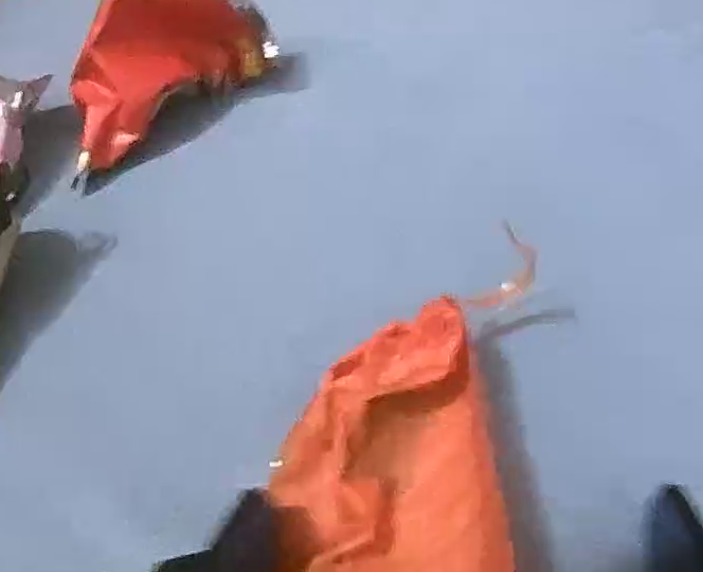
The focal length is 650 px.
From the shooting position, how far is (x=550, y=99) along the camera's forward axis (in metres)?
0.22

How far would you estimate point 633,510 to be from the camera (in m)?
0.11

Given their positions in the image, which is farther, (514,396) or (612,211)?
(612,211)

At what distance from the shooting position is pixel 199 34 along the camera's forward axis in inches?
8.65

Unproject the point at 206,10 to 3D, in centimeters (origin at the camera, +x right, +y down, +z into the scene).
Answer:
(-5.4, -9.7, 21.3)

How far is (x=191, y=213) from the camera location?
0.661 feet

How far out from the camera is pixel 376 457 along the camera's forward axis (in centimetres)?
12.5

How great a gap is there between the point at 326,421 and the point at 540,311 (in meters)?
0.06

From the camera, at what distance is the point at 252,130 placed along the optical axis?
0.755 feet

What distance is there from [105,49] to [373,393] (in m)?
0.16

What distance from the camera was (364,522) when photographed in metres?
0.11

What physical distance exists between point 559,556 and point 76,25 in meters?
0.38

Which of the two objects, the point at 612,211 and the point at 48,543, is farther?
the point at 612,211

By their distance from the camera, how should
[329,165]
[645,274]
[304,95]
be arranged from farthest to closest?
[304,95], [329,165], [645,274]

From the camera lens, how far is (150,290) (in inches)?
7.09

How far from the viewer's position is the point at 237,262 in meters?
0.18

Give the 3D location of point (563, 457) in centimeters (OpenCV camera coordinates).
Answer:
(4.3, 3.5, 12.5)

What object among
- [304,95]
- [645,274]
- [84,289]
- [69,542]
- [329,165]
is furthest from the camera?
[304,95]

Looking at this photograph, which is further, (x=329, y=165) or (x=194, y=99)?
(x=194, y=99)

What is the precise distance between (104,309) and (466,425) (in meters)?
0.11

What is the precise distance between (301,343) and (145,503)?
0.175ft

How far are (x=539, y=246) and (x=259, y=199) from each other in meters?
0.09

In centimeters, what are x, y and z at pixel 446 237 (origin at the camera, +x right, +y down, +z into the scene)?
(2.5, -1.3, 17.5)
